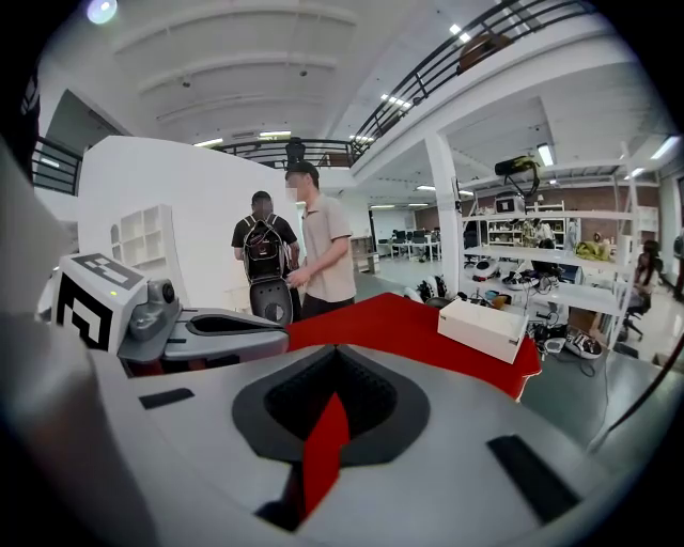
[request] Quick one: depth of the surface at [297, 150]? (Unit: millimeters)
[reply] Approximately 3424 mm
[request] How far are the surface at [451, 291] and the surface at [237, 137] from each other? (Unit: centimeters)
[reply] Approximately 800.1 cm
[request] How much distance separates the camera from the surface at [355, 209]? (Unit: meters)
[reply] Approximately 5.028 m
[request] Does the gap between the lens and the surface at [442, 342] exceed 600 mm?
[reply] Nope
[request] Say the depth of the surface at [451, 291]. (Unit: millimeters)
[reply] Approximately 1999 mm
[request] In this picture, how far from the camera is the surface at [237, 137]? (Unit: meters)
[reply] Approximately 4.468 m
